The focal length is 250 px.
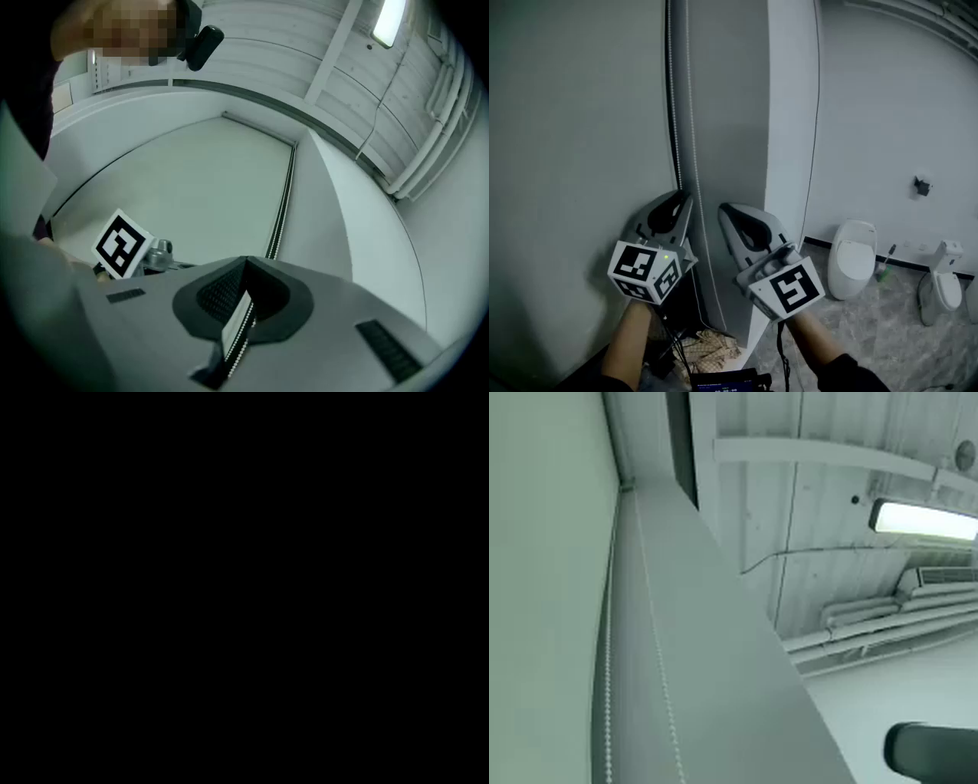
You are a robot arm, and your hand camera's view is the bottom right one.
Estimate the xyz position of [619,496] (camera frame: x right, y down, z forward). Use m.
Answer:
(-0.390, -0.335, 0.887)

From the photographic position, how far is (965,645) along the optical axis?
8.005ft

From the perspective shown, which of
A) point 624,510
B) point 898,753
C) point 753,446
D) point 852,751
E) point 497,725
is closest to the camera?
point 898,753

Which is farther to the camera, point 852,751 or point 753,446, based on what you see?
point 852,751

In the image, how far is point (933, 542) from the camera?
2.043 m

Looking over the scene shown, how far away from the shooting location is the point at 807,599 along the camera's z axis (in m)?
2.167

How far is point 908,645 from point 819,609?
115.3 centimetres

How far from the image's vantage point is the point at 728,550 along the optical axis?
5.703ft

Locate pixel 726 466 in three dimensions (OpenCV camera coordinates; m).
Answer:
(-0.036, -0.685, 1.475)

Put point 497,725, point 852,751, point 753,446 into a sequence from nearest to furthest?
point 497,725 < point 753,446 < point 852,751

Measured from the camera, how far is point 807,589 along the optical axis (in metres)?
2.104

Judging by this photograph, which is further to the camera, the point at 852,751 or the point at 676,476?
the point at 852,751

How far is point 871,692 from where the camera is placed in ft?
6.700

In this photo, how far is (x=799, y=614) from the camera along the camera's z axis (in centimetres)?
222.6

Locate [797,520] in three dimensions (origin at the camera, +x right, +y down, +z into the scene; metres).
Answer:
(0.425, -0.467, 1.784)

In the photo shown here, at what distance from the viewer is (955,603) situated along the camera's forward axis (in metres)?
2.365

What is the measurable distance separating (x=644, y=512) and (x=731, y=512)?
0.948 metres

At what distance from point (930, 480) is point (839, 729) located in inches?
80.70

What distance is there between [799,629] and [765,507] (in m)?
1.176

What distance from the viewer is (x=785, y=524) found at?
1.770 m

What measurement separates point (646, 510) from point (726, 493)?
0.896 metres

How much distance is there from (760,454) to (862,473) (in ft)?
2.864

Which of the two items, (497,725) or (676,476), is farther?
(676,476)
